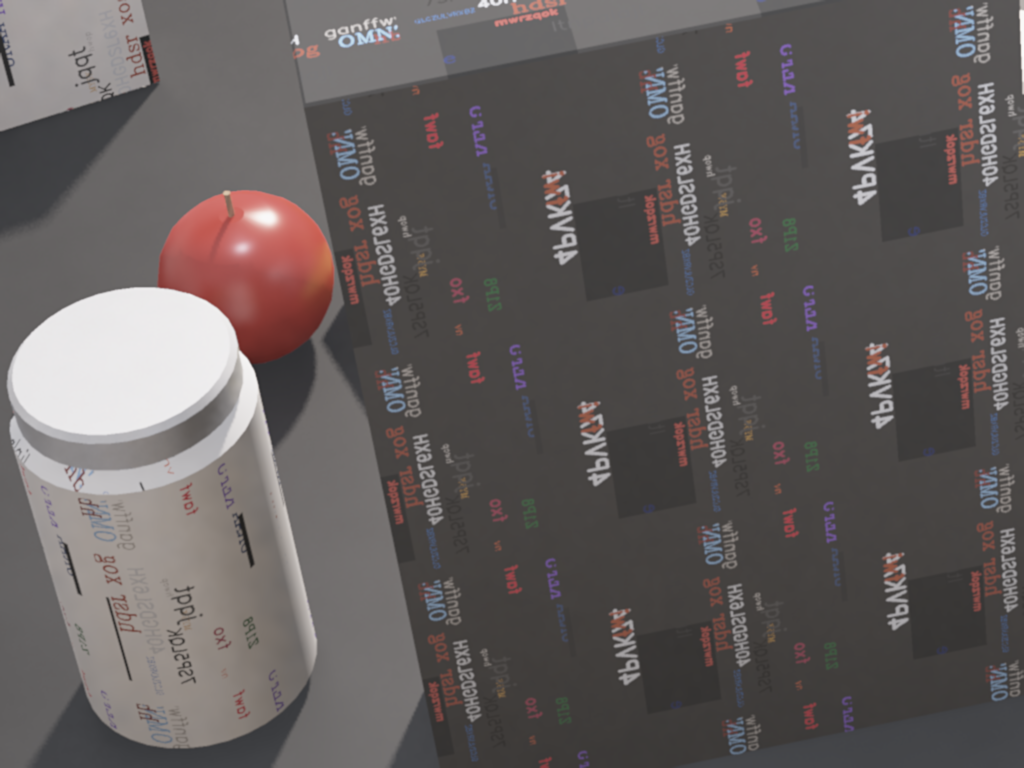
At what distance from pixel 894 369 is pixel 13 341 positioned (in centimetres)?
41.8

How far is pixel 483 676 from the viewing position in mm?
1093

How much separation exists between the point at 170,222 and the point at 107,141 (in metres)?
0.063

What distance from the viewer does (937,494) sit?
107.4 cm

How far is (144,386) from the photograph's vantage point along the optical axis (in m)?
1.089

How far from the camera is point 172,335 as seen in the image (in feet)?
3.625

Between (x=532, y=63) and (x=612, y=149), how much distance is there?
3.8 centimetres

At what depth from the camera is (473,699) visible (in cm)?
109.9

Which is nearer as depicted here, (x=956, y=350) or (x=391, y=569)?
(x=956, y=350)

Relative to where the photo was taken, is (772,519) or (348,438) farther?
(348,438)

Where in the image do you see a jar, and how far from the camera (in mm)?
(161,516), 1092 mm

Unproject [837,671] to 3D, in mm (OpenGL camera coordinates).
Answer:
(101, -89, -1116)

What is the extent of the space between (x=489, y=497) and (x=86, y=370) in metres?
0.139

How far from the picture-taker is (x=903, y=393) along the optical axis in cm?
104.5

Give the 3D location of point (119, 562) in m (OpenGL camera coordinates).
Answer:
(-0.121, -0.055, -1.104)

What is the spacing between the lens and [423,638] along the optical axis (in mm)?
1079

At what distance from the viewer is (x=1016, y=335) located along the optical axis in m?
1.038
